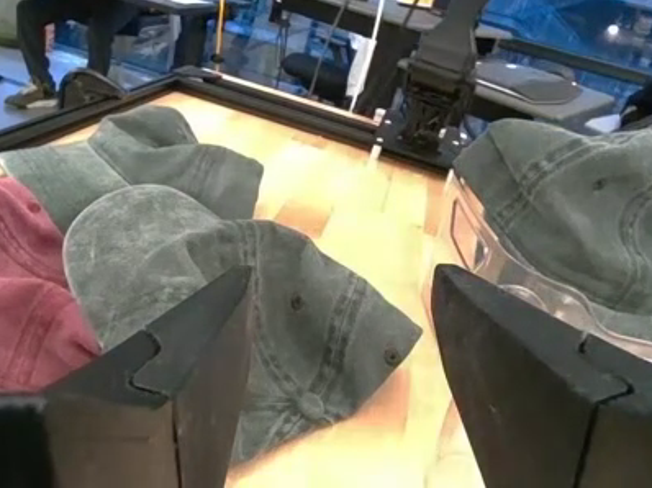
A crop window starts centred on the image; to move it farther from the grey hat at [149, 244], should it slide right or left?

right

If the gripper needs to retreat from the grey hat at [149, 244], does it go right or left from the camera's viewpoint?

right

